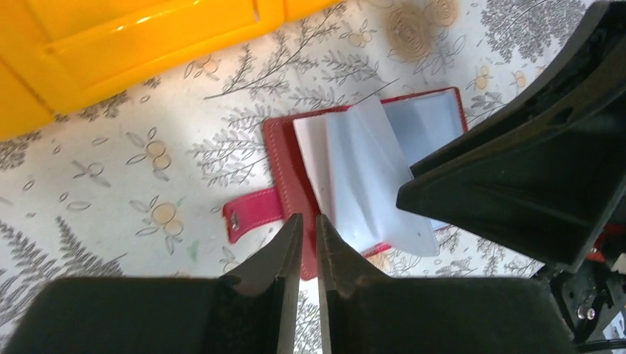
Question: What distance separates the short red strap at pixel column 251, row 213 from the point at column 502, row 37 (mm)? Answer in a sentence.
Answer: The distance is about 260 mm.

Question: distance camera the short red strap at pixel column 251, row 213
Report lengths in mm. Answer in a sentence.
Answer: The camera is 194 mm from the short red strap at pixel column 251, row 213.

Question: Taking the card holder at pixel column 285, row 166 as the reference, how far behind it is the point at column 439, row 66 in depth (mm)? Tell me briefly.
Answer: Close to 50 mm.

